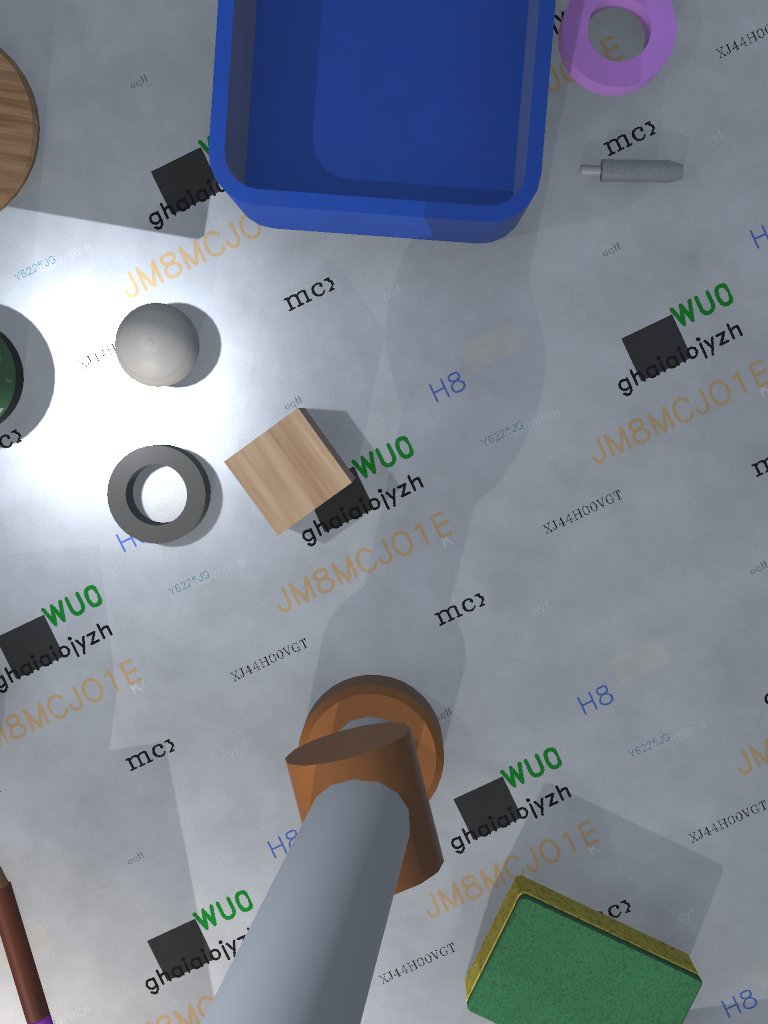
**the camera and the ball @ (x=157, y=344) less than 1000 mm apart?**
Yes.

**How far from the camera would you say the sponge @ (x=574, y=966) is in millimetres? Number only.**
708

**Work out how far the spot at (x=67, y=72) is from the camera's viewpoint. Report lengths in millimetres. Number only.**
714

